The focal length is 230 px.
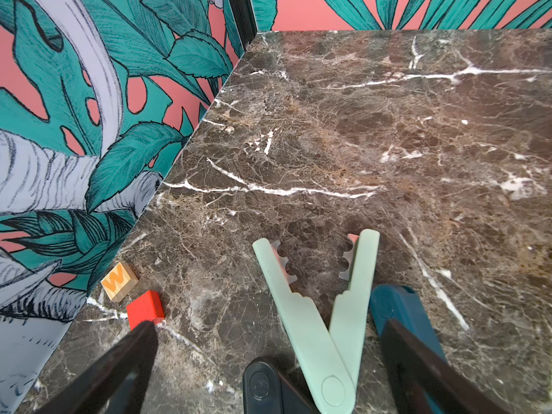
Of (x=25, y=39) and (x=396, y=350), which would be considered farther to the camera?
(x=25, y=39)

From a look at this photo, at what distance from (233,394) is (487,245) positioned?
0.256 m

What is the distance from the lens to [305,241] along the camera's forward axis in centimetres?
25.2

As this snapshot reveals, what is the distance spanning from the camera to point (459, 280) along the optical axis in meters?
0.210

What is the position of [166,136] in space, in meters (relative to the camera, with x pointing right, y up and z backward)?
(-0.186, 0.112, -0.383)

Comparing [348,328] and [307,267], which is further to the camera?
[307,267]

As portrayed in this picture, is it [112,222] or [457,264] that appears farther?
[112,222]

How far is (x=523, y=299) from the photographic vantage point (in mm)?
196

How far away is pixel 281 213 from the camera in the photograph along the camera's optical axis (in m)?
0.272

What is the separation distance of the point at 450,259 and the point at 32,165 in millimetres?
421

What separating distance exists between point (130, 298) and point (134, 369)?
0.221 m

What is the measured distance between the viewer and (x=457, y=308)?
201 millimetres

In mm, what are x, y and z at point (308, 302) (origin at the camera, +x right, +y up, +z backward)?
(27, -75, -200)

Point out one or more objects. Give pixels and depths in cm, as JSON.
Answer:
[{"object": "mint-green V-shaped pliers", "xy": [300, 322], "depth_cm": 19.4}]

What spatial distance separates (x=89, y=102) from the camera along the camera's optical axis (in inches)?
10.42

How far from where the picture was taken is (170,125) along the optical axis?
0.385 m

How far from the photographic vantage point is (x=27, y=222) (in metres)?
0.239

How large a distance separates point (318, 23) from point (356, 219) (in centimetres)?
38.5
